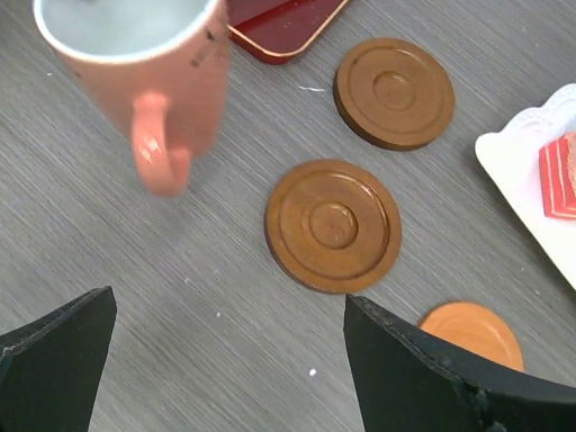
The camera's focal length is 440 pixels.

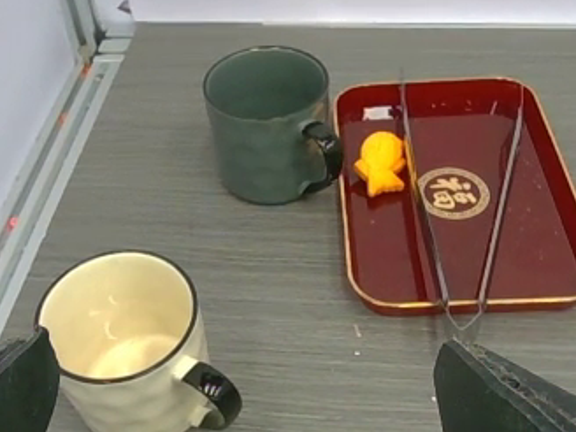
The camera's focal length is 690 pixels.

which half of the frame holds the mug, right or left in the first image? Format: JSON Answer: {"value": "left"}
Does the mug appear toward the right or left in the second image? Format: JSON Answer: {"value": "left"}
